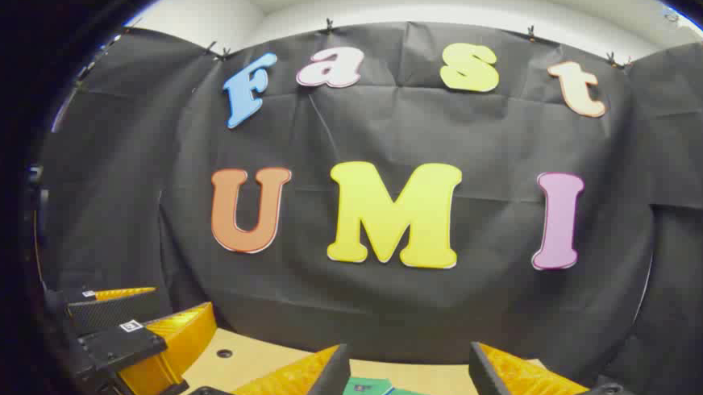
[request] Work out whether the point at (517, 190) or the point at (320, 99) is the more distant one.
1. the point at (517, 190)
2. the point at (320, 99)
[reply] 2. the point at (320, 99)
[request] Depth of the point at (559, 252) from the viewer?
1. 53.9 cm
2. 116.3 cm
3. 250.7 cm
[reply] 1. 53.9 cm
[request] Camera-to-point at (488, 340) range?
1. 57.1 cm
2. 29.4 cm
3. 110.9 cm
[reply] 1. 57.1 cm
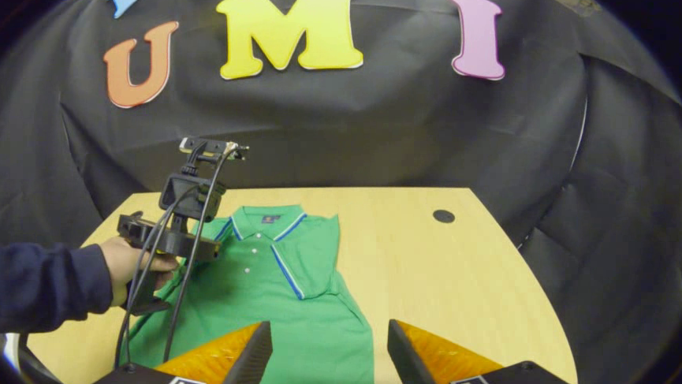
[request] Work out whether the point at (402, 291) or the green shirt seen at (293, 369) is the more distant one.
1. the green shirt seen at (293, 369)
2. the point at (402, 291)
[reply] 2. the point at (402, 291)
[request] Depth of the point at (476, 104) from the viewer?
1. 28.7 cm
2. 40.2 cm
3. 56.3 cm
[reply] 3. 56.3 cm
[request] Camera-to-point at (242, 352) range?
1. 9.4 cm
2. 3.0 cm
3. 1.7 cm
4. 5.3 cm
[reply] 1. 9.4 cm
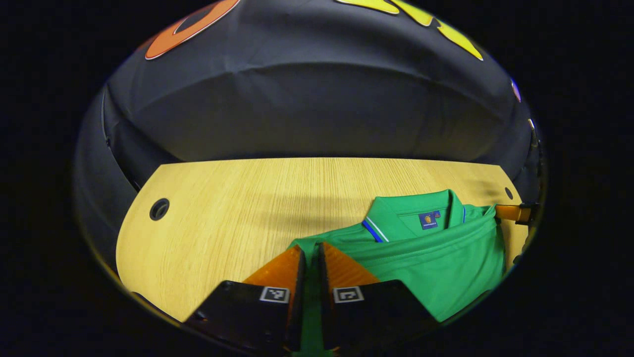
[request] Work out whether the point at (238, 278) or the worktop seen at (223, 208) is the more distant one.
1. the point at (238, 278)
2. the worktop seen at (223, 208)
[reply] 2. the worktop seen at (223, 208)
[request] Depth of the point at (432, 141) from the viewer?
1. 25.0 cm
2. 16.4 cm
3. 10.8 cm
[reply] 1. 25.0 cm
[request] Camera-to-point at (385, 184) range?
1. 23.3 cm
2. 37.0 cm
[reply] 1. 23.3 cm
